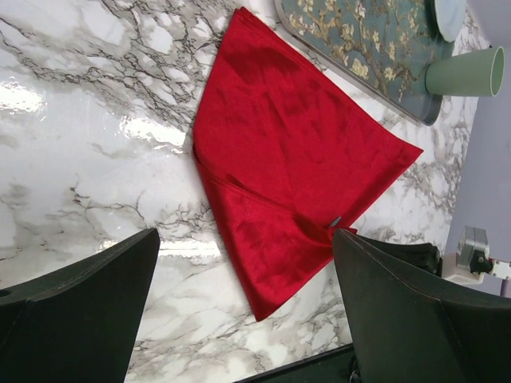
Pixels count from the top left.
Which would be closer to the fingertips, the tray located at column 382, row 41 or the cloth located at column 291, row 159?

The cloth.

